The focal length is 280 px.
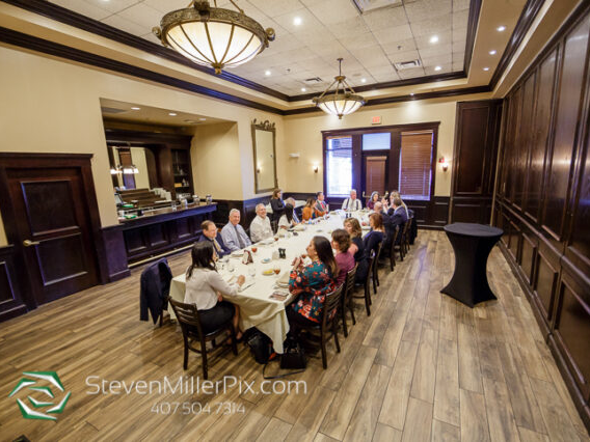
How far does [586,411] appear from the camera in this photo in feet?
6.37

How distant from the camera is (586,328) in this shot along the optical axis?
6.79 ft

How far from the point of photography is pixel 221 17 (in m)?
2.18

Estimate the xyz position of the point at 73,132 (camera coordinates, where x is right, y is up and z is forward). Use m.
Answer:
(-3.42, 1.38, 4.44)

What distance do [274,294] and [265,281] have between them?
0.93 ft

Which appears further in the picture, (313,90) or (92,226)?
(313,90)

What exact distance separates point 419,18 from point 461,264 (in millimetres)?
3647

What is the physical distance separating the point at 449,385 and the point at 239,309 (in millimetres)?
2046

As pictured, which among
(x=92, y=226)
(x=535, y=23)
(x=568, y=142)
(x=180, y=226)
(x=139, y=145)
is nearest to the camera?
(x=568, y=142)

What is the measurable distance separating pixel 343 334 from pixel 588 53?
3515 mm

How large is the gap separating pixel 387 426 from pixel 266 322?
1.26 meters

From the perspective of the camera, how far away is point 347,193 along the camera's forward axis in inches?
355

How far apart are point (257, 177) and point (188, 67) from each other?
137 inches

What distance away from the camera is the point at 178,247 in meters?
6.97

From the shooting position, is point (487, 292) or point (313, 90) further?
point (313, 90)

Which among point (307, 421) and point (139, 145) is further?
point (139, 145)

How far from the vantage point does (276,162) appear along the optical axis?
9266 millimetres

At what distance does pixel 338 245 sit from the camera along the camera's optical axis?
284 cm

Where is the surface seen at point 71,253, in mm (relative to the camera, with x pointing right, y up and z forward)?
(-3597, -530, 4620)

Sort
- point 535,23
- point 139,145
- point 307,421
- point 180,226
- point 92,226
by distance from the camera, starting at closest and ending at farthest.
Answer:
1. point 307,421
2. point 535,23
3. point 92,226
4. point 180,226
5. point 139,145

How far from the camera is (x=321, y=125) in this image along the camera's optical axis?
8.82 m

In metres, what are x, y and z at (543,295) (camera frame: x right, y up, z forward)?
(2.89, -0.86, 3.10)

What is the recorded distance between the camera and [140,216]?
5.99 meters
